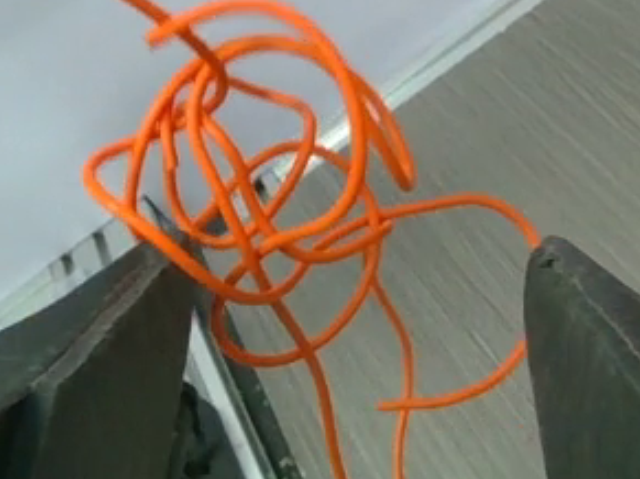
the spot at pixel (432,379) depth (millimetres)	513
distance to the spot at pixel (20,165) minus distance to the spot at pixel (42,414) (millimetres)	599
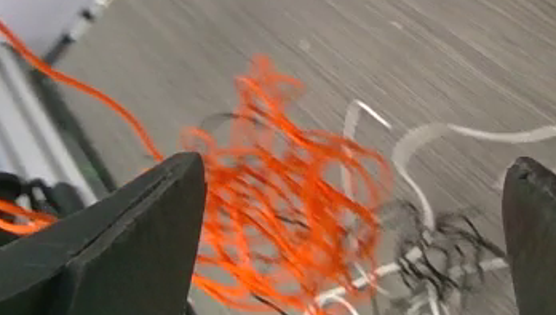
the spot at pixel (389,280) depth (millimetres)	376
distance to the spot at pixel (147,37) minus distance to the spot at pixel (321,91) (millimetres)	125
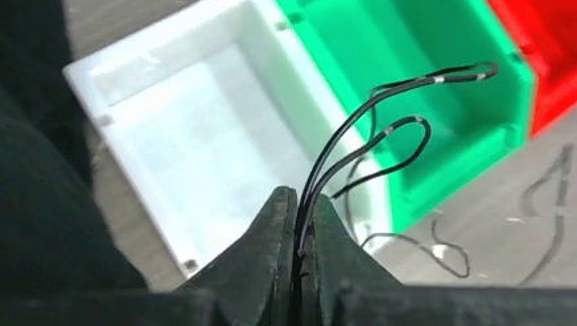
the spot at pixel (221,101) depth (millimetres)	394
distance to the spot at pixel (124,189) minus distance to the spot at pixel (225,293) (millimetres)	292
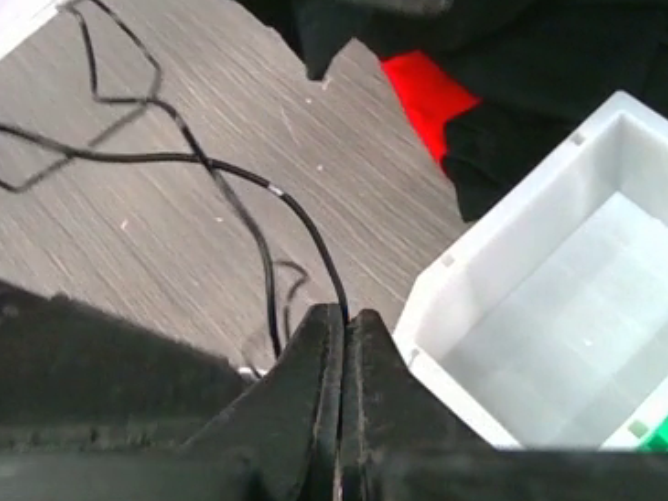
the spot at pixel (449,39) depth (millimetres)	411
